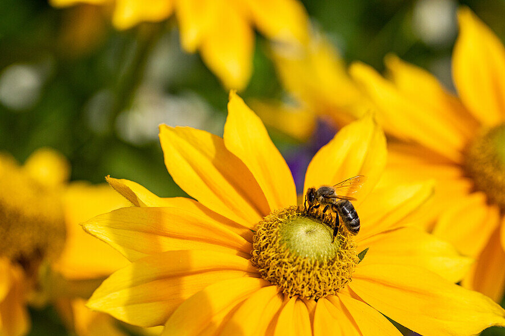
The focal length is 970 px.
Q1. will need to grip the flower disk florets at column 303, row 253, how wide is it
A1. Approx. 2.3 centimeters.

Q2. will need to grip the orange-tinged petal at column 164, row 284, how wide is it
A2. Approx. 1.3 centimeters.

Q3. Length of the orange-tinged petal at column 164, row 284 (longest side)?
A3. Approx. 3.3 centimeters.

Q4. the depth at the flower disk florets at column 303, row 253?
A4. Approx. 21.0 centimeters.

